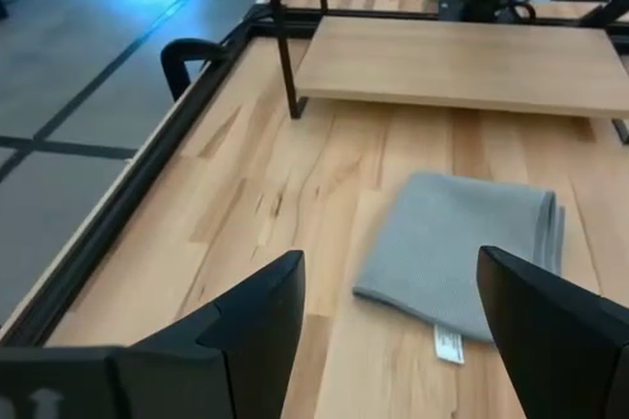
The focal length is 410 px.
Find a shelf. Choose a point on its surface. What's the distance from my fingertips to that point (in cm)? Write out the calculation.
Where the fingertips would meet: pixel (389, 266), depth ≈ 11.0 cm
Shelf: pixel (461, 66), depth ≈ 51.4 cm
Ahead = object depth − fingertip depth = 51.4 − 11.0 = 40.4 cm
Right of the fingertips ≈ 12.8 cm
Down from the fingertips ≈ -18.0 cm
Total distance = √(ahead² + right² + down²) = √(40.4² + 12.8² + (-18.0)²) = 46.0 cm
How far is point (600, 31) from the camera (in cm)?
57.0
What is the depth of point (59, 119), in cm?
197.5
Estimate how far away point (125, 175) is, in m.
0.437
